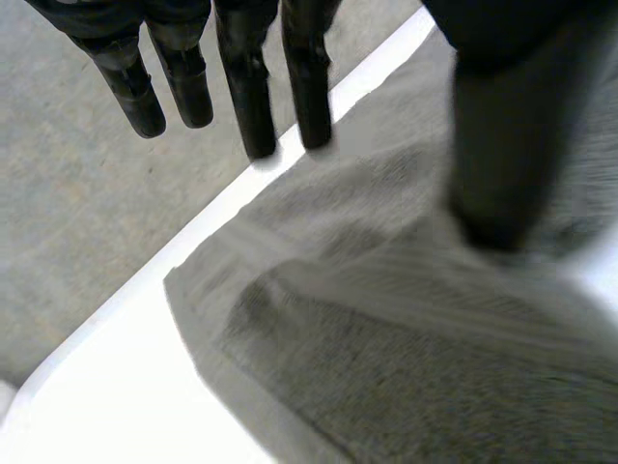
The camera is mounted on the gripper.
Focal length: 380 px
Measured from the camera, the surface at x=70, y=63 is 52.5 centimetres away.
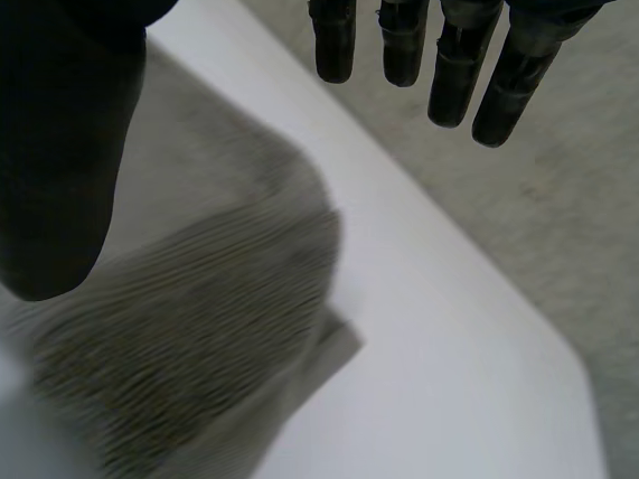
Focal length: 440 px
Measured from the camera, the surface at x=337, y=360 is 27.4 centimetres away.
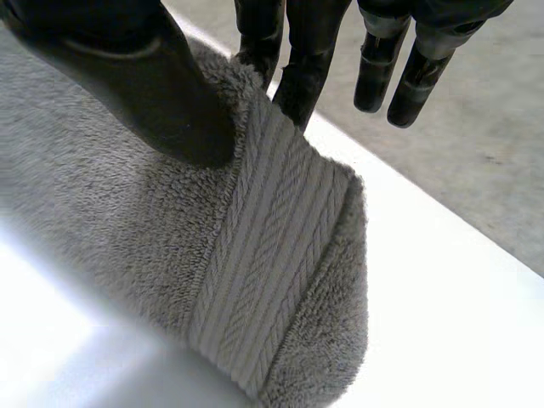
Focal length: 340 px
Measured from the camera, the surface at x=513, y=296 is 43.7 centimetres away.
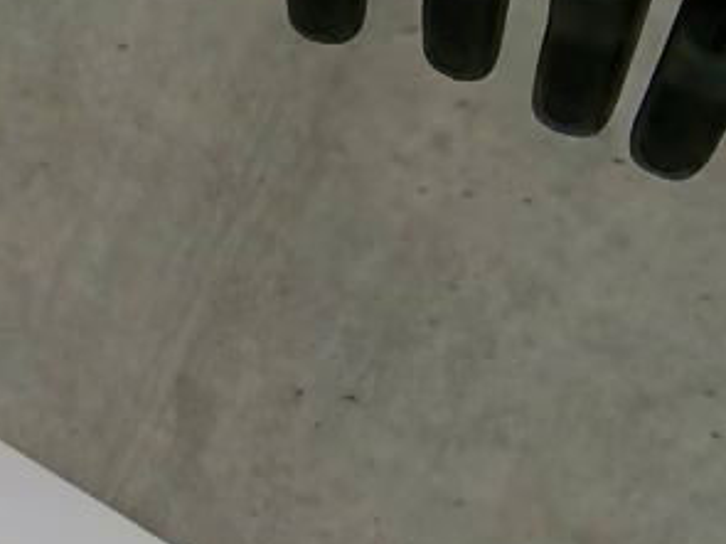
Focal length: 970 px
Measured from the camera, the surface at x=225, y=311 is 71.2 centimetres away.
